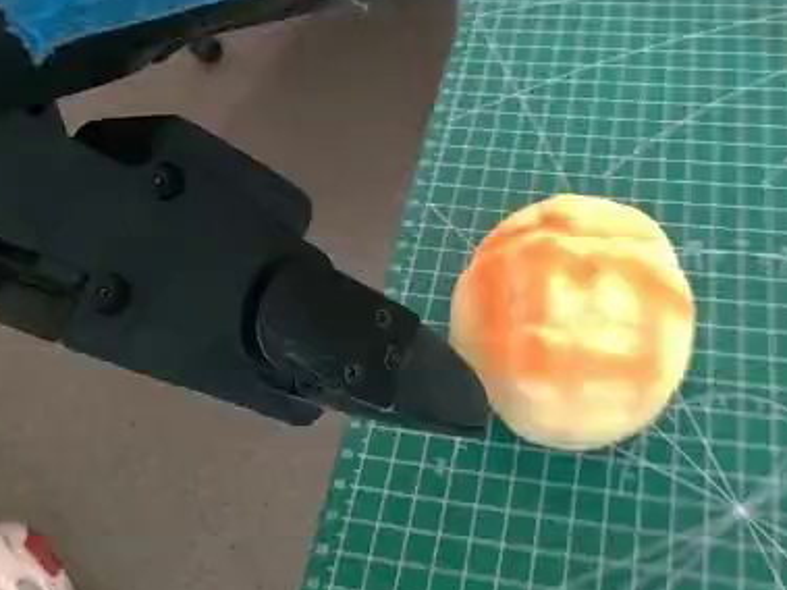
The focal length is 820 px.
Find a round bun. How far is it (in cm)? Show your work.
Pixel: (574, 318)
Endpoints: (510, 214), (647, 427)
Size in the image = √((647 − 510)² + (427 − 214)²) = 253 px
Actual size ≈ 7.2 cm
Depth = focal length × actual size / size in the image = 820 × 7.2 / 253 = 23.3 cm
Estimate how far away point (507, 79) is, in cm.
33.7
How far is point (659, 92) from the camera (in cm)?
32.1
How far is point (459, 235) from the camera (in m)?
0.29
